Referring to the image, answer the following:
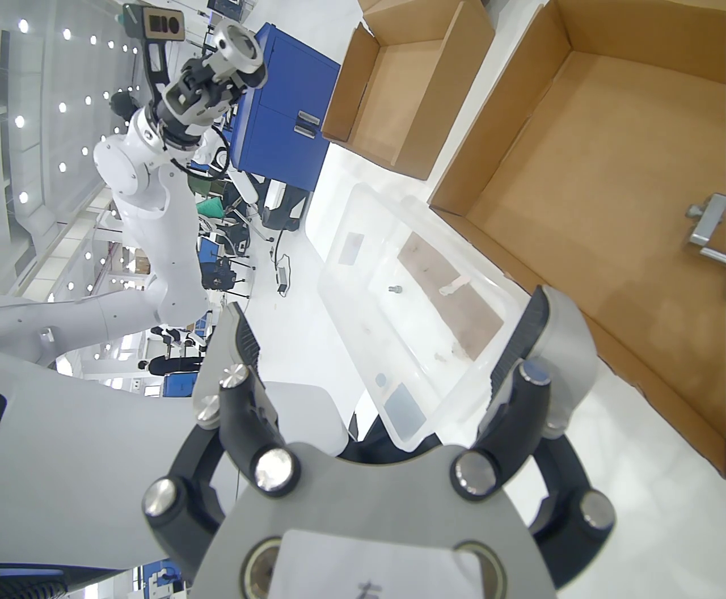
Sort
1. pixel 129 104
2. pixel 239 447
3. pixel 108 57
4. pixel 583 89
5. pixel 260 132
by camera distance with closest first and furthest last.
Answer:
pixel 239 447
pixel 583 89
pixel 260 132
pixel 129 104
pixel 108 57

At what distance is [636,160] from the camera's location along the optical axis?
217 mm

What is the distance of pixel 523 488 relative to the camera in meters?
0.265

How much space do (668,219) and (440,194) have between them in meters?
0.195

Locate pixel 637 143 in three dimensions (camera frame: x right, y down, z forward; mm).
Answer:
(220, -121, 217)

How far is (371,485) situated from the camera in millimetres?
54

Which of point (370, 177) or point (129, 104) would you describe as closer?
point (370, 177)

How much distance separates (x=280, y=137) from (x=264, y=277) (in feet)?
7.841

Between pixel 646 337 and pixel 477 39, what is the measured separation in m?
0.378

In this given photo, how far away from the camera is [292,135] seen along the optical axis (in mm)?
1277

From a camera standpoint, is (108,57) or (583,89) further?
(108,57)

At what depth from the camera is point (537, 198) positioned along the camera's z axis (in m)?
0.278

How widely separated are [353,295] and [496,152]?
1.053ft

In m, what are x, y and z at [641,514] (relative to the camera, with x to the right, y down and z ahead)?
(0.209, 0.179, 0.194)

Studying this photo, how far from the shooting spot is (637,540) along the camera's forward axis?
0.192 metres

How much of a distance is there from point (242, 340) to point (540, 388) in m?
0.096

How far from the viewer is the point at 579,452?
233 millimetres

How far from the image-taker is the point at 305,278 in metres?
2.493

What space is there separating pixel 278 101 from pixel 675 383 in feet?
5.036

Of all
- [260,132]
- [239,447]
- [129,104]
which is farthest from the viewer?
[129,104]

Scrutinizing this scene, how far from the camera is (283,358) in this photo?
8.817 feet

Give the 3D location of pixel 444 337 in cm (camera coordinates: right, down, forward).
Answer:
(9.4, 6.6, 35.9)

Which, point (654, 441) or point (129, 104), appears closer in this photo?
point (654, 441)
